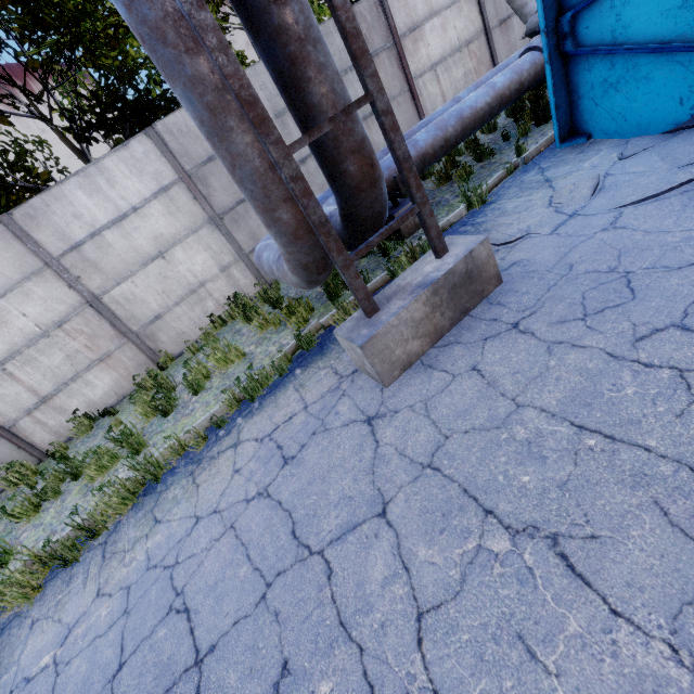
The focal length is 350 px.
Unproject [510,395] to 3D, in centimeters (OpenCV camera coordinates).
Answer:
(126, 37, 268)

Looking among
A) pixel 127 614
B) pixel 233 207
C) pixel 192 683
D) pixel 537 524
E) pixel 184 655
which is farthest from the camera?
pixel 233 207

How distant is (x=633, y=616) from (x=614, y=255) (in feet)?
9.67

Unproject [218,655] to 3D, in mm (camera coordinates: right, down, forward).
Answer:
(-854, 2051, 2307)

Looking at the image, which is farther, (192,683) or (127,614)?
(127,614)

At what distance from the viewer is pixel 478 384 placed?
291cm

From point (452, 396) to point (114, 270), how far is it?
23.0 feet

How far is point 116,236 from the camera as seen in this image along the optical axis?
6.72 meters

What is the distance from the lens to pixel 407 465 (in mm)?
2668

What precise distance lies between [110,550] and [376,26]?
1062 centimetres

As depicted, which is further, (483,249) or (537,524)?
(483,249)

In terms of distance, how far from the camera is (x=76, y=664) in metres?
2.85

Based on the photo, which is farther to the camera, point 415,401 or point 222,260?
point 222,260

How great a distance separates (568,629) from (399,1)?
438 inches

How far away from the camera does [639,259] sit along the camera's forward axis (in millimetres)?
3047

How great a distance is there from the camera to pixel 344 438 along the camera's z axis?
3.23 meters

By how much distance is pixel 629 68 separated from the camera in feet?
14.1

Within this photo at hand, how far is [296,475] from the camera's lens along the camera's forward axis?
3189 mm

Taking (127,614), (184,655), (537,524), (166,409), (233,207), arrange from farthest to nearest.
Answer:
1. (233,207)
2. (166,409)
3. (127,614)
4. (184,655)
5. (537,524)

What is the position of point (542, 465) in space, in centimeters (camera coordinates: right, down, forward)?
(122, 74, 217)

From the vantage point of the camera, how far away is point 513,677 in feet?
5.11

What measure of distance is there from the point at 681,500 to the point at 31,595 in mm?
5850

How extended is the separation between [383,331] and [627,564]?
2.21 m
